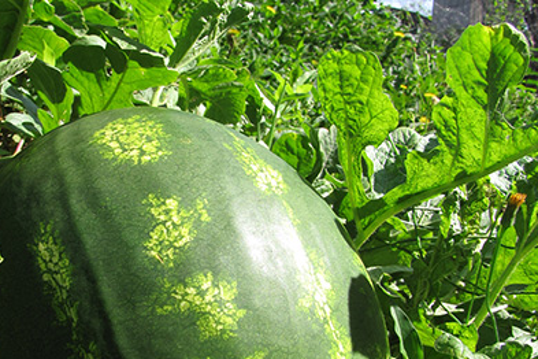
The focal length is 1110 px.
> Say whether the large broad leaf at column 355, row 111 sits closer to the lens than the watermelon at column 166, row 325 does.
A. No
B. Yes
A
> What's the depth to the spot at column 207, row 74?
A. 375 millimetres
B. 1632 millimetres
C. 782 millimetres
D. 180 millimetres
C
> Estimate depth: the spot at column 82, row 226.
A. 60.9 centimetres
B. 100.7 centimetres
A
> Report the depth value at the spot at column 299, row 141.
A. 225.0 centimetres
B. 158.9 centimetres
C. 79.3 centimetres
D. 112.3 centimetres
C
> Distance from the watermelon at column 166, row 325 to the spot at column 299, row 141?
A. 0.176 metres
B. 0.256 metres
B
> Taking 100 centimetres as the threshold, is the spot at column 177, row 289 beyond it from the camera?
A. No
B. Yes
A
